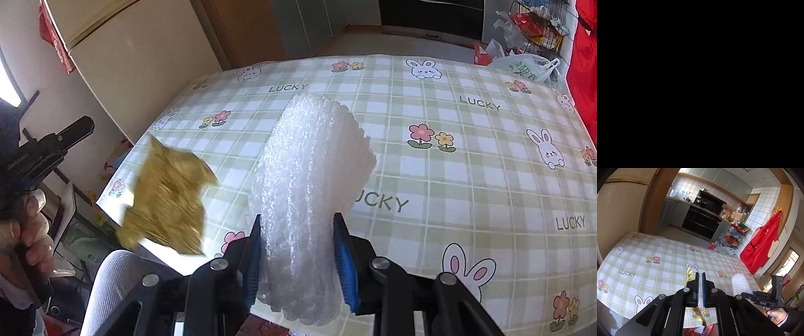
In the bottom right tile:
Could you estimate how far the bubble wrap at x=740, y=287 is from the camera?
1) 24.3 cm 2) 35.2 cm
1
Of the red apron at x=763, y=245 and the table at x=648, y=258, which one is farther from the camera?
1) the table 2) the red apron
2
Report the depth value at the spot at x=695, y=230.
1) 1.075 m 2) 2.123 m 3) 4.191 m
2
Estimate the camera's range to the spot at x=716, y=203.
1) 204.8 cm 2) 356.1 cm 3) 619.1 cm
1
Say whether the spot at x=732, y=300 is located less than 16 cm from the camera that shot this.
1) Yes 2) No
1
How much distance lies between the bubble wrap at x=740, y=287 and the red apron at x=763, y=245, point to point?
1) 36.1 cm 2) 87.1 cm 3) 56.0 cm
2
